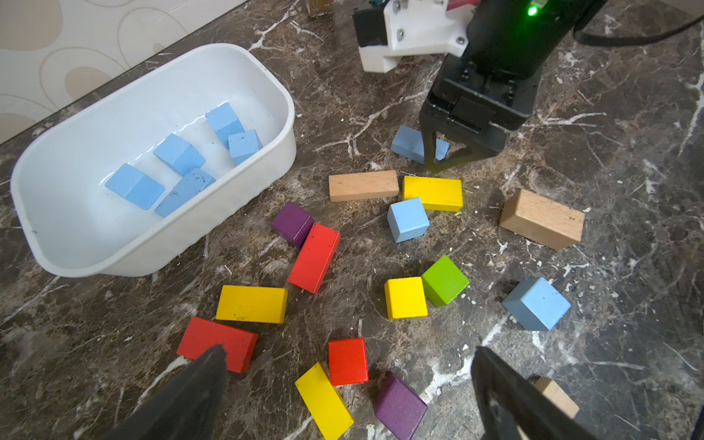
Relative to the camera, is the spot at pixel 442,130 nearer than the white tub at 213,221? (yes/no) yes
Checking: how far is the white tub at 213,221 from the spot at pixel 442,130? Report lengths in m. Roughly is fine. 0.23 m
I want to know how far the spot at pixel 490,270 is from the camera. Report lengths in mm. Roughly 245 mm.
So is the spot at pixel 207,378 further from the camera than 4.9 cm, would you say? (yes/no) yes
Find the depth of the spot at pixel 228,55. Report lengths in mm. Close to 281 mm.
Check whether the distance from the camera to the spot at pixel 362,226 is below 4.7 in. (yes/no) no
